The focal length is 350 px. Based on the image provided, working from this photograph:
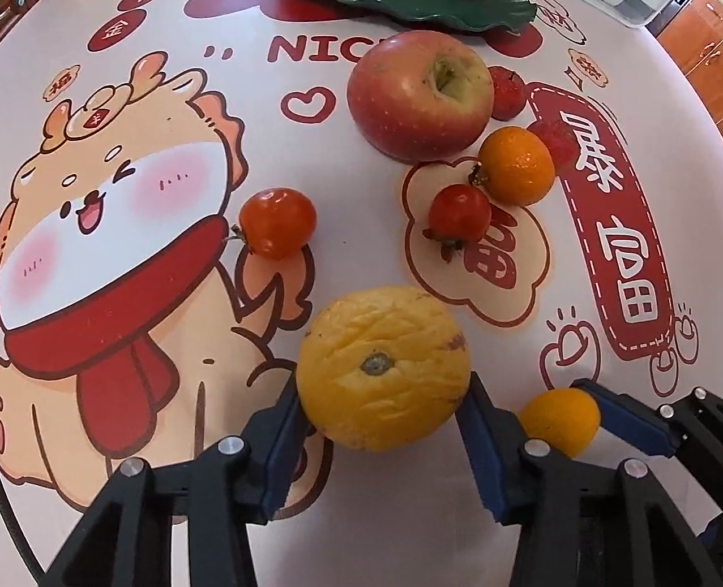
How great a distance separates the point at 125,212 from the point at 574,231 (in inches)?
9.15

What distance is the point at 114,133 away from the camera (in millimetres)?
143

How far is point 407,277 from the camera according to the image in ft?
0.47

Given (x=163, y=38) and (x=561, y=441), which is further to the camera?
(x=163, y=38)

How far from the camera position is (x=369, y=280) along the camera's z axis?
142mm

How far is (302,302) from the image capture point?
0.14 m

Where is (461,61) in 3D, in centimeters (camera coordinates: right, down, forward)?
(4.0, -9.5, 11.5)

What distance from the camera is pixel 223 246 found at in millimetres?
137

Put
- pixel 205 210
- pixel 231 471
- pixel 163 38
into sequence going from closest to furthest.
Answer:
pixel 231 471, pixel 205 210, pixel 163 38

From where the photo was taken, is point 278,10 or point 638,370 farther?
point 278,10

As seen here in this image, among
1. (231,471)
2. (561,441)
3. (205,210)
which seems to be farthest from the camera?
(205,210)

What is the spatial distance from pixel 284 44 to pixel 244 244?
0.459 ft

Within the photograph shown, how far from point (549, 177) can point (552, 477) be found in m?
0.13

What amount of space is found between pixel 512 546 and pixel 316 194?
0.614 feet

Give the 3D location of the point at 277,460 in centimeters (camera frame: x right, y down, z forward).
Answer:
(-2.1, 4.0, 7.6)

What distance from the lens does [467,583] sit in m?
0.11

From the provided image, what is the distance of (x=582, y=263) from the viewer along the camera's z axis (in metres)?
0.16

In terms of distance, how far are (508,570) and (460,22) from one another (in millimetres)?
316

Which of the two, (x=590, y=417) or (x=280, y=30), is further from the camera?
(x=280, y=30)

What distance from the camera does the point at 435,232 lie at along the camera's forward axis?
13.9cm

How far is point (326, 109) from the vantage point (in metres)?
0.16

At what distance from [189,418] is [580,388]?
0.16 m

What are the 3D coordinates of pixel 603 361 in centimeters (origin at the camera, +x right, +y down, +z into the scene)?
(12.7, 3.6, 14.9)
